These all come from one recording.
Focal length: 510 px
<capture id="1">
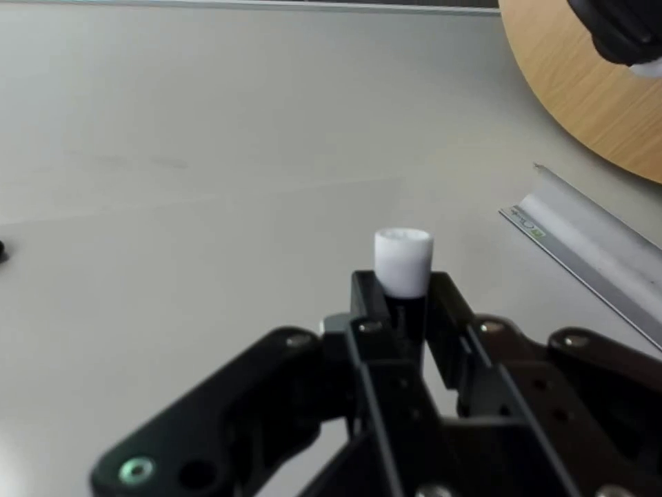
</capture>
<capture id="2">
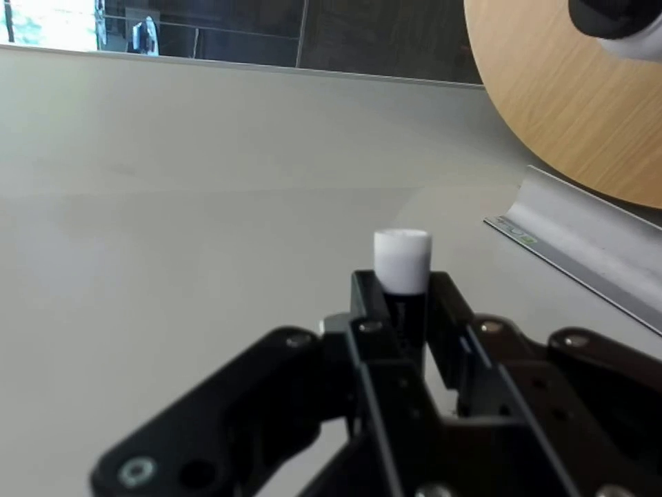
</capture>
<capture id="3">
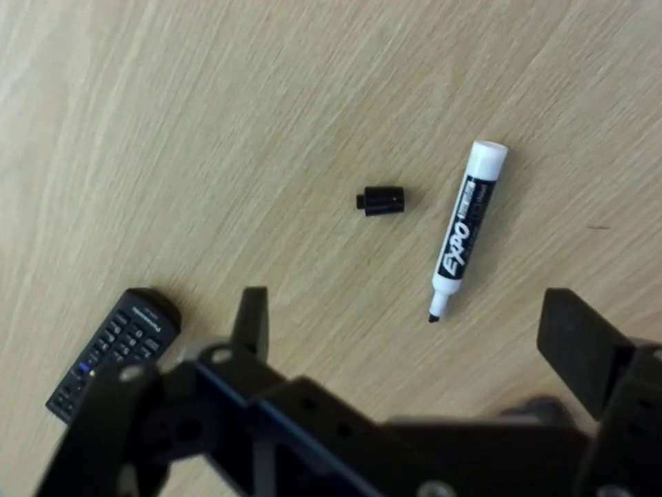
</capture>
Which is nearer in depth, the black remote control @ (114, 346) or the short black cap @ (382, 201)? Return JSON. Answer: {"answer": "short black cap"}
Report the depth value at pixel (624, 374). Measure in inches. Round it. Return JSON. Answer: {"answer_in": 4}
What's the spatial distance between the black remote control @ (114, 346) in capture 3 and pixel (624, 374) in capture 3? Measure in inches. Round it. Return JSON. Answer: {"answer_in": 14}
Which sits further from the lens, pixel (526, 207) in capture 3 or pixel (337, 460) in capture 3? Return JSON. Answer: {"answer": "pixel (526, 207) in capture 3"}
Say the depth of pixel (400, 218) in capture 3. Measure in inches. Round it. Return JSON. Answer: {"answer_in": 13}
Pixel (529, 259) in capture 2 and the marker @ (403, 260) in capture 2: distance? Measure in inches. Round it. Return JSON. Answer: {"answer_in": 12}
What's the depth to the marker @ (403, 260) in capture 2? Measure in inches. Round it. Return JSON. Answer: {"answer_in": 6}
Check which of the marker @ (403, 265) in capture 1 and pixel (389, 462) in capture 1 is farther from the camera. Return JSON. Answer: {"answer": "marker @ (403, 265) in capture 1"}
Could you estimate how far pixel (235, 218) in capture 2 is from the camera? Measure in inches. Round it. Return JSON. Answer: {"answer_in": 16}
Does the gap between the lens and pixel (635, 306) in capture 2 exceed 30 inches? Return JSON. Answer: {"answer": false}
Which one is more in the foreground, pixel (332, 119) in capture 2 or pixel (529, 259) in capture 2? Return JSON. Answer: {"answer": "pixel (529, 259) in capture 2"}
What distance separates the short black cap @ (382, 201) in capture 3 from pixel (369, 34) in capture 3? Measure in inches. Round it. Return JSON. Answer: {"answer_in": 4}
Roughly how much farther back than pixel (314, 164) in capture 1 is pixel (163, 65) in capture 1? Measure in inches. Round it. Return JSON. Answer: {"answer_in": 6}
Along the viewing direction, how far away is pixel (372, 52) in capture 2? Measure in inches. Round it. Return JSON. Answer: {"answer_in": 91}
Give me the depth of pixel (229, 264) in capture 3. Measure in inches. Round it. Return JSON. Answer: {"answer_in": 14}
